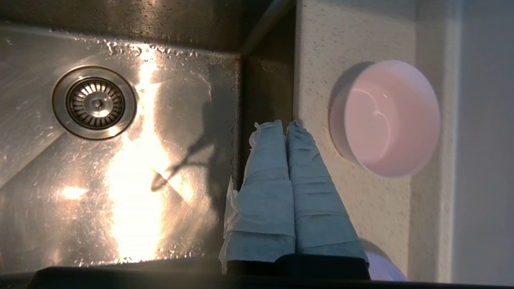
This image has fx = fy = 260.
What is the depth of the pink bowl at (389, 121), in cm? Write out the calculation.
True size ≈ 12.5 cm
Edge pixels: (351, 158), (430, 83)
Size in the image = sqrt((430 - 351)^2 + (158 - 83)^2) = 109 px
Depth = focal length * true size / size in the image = 260 * 12.5 / 109 = 29.8 cm
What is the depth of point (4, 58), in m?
0.36
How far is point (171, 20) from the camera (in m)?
0.35
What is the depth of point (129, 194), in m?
0.40
